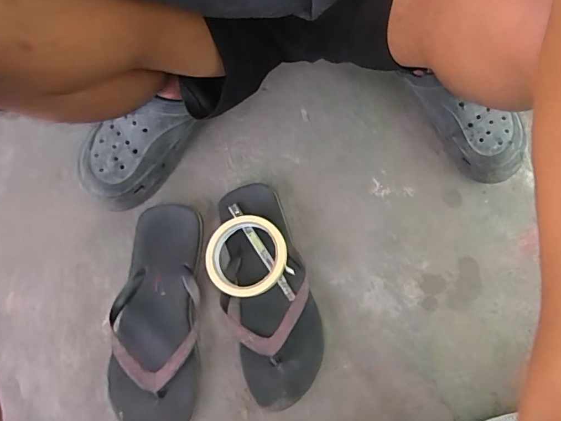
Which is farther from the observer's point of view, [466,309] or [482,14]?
[466,309]

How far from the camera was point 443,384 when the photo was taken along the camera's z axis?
51.4 cm

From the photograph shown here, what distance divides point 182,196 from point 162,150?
0.230ft

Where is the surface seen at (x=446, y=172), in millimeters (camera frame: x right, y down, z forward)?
(238, -54, 571)

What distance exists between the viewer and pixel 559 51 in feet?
0.53

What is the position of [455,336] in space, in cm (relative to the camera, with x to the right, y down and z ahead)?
(22.3, 15.9, 52.2)

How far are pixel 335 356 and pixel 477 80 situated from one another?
1.272ft

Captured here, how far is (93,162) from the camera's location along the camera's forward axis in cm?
58.9

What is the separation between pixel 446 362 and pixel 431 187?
22.5cm

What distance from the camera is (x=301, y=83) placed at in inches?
25.05

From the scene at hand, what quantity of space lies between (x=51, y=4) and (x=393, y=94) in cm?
46.0

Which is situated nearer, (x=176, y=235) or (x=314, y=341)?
(x=314, y=341)

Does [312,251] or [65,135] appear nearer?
[312,251]

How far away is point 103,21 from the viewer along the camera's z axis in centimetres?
29.5

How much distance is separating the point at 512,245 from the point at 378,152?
225 mm

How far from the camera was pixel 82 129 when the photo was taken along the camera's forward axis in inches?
26.70

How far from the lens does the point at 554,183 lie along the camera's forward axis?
158 millimetres

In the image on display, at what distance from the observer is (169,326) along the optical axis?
1.876 feet

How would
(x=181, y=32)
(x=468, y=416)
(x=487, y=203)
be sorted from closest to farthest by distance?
(x=181, y=32)
(x=468, y=416)
(x=487, y=203)

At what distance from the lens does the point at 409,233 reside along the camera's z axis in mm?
561

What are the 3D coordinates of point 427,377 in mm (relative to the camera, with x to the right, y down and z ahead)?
(183, 205, 519)

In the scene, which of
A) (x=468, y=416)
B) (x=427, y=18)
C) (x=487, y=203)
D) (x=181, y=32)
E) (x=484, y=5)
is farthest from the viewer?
(x=487, y=203)

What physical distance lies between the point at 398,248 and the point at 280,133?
9.37 inches
